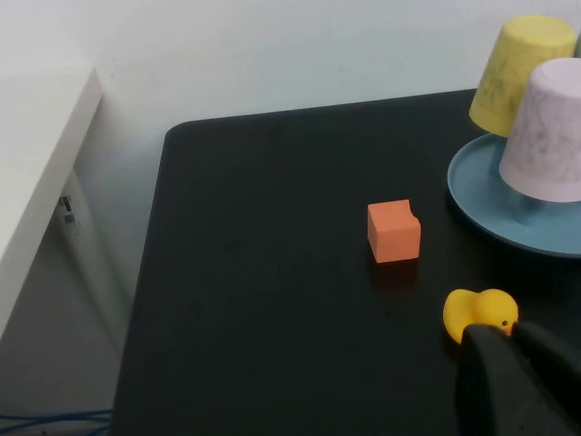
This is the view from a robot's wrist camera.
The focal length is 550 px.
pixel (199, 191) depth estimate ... 0.596 meters
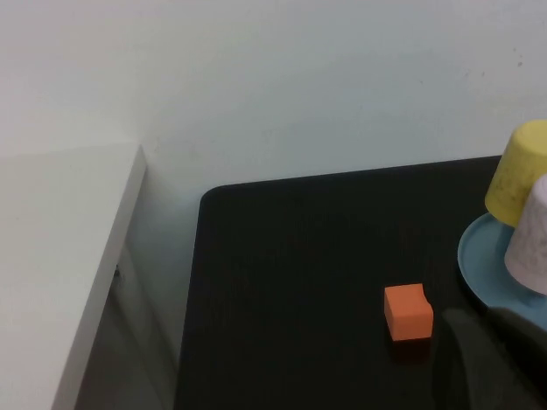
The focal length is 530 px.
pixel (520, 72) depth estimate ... 0.680 meters
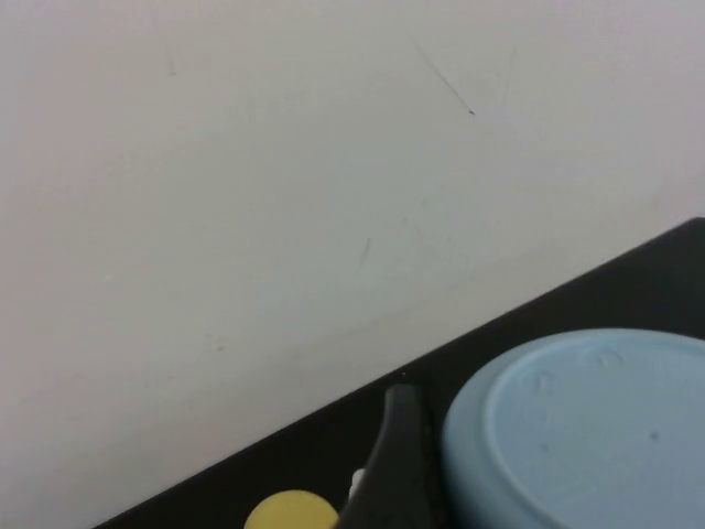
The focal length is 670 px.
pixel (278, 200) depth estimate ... 0.512 meters
